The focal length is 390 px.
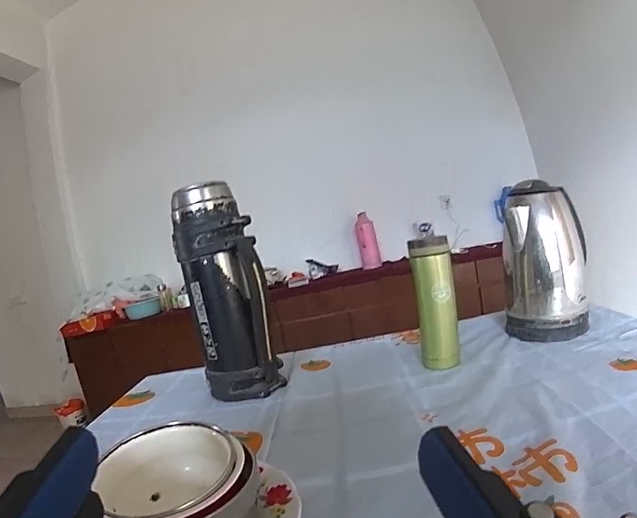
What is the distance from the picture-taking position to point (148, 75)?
2648 millimetres

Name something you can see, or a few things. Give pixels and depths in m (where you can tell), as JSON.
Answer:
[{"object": "bowls", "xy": [178, 495]}, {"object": "tablecloth", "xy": [554, 425], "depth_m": 0.308}]

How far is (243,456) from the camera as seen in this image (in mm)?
223

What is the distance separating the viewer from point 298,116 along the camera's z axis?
2.615 meters

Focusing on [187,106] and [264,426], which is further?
[187,106]

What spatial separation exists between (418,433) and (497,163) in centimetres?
265.3

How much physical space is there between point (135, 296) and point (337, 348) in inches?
87.05

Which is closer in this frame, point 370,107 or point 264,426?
point 264,426

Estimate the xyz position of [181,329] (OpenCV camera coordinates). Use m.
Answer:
(-0.849, 0.429, 2.290)

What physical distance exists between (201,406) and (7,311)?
3513mm

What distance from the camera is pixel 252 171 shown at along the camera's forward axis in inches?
104.21

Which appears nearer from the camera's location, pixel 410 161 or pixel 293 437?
pixel 293 437

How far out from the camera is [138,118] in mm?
2669

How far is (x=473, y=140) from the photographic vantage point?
256.2cm

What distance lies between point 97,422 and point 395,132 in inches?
99.60

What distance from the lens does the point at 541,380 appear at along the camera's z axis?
1.352 ft

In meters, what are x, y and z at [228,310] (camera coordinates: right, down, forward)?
(-0.130, 0.075, 0.552)

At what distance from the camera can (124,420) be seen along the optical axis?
522 millimetres
